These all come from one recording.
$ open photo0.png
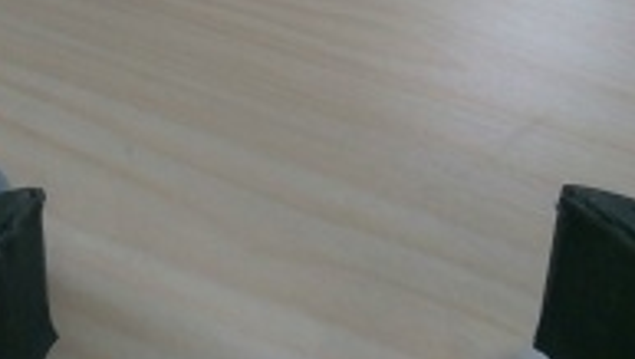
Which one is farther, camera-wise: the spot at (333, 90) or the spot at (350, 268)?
The spot at (333, 90)

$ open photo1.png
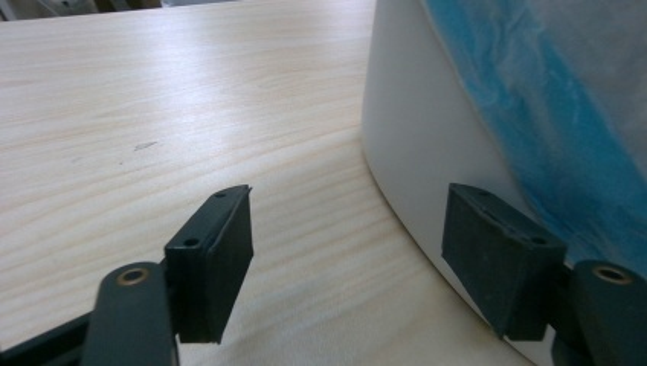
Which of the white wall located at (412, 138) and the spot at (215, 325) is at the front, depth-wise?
The spot at (215, 325)

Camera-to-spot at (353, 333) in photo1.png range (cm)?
12.3 centimeters

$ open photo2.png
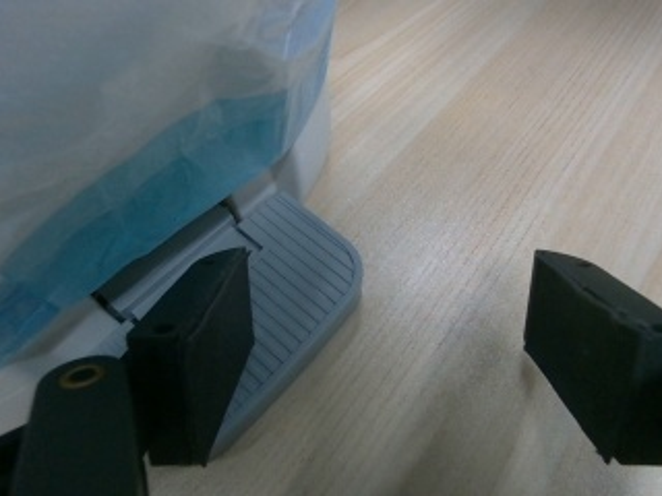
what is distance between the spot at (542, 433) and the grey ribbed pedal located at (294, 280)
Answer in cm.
7.0 centimeters

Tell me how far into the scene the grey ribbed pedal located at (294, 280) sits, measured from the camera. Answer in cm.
11.8 centimeters

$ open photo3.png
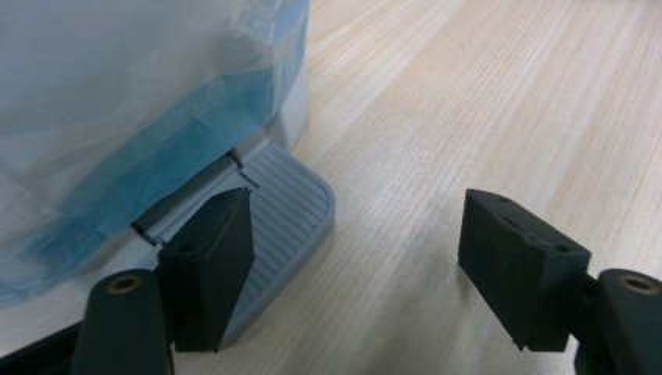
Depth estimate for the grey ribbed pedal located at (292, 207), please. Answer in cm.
10.8 centimeters

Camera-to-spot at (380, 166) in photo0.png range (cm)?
17.4 centimeters

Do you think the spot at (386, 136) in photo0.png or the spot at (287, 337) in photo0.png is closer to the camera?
The spot at (287, 337) in photo0.png

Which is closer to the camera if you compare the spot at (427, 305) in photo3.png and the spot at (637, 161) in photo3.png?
The spot at (427, 305) in photo3.png

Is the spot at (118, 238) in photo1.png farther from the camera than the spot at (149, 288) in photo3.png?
Yes

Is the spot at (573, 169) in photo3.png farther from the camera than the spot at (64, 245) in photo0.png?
No

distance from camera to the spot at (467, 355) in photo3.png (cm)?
9.8 centimeters

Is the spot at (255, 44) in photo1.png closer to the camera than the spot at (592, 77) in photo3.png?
No

